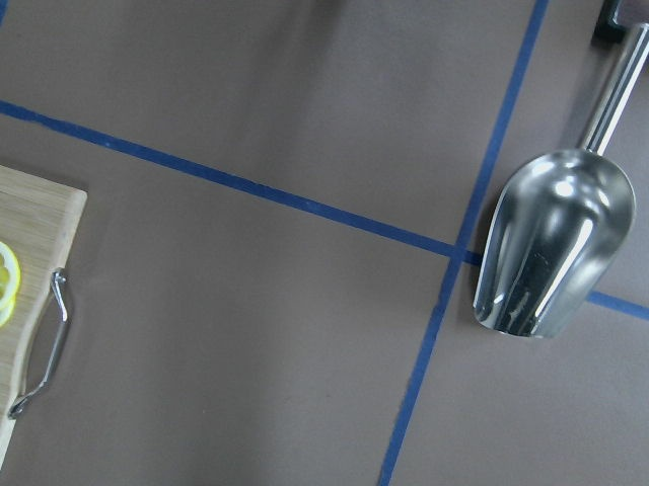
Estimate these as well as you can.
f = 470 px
camera range to the spot at pixel (297, 72) (cm): 36.8
camera depth of the spot at pixel (93, 273) (cm): 36.4
the spot at pixel (619, 244) camera range (cm): 33.9
the spot at pixel (601, 366) depth from viewpoint (cm): 37.6
the spot at pixel (321, 217) observed depth (cm): 36.9
